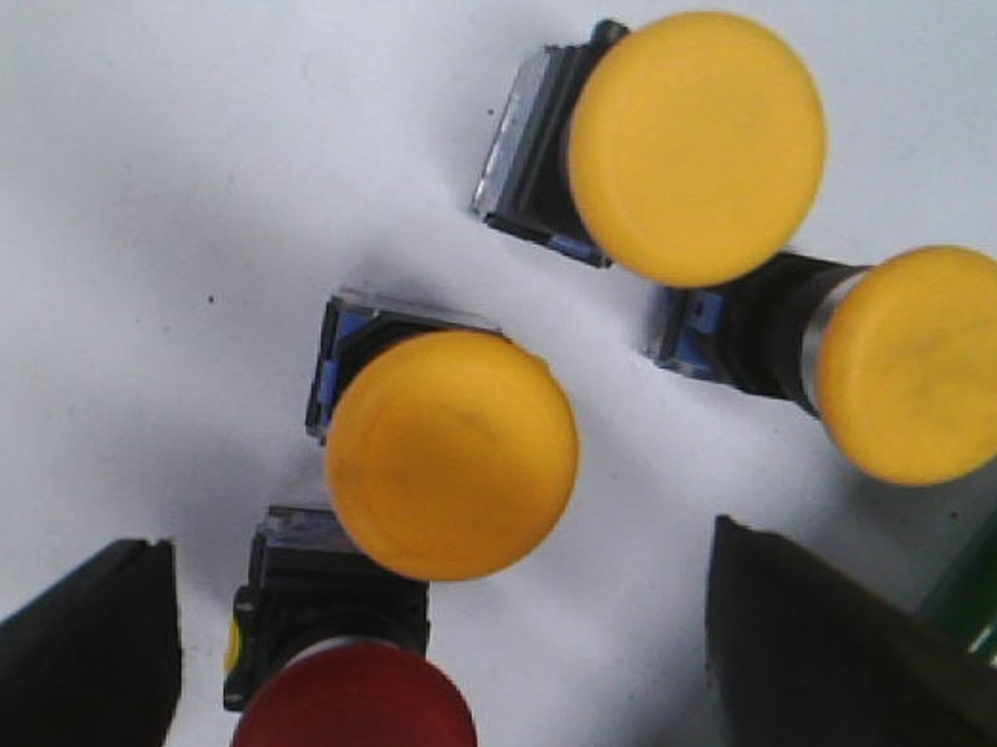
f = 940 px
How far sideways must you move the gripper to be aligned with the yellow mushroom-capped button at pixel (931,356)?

right: 7.7 centimeters

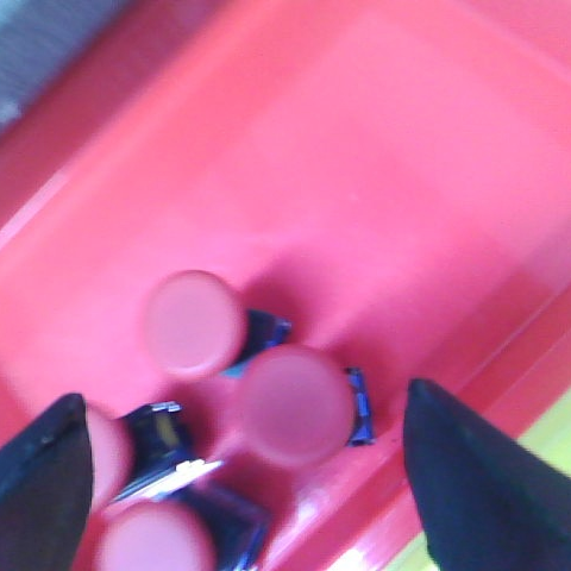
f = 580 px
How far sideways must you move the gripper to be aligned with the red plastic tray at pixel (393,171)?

right: 6.8 centimeters

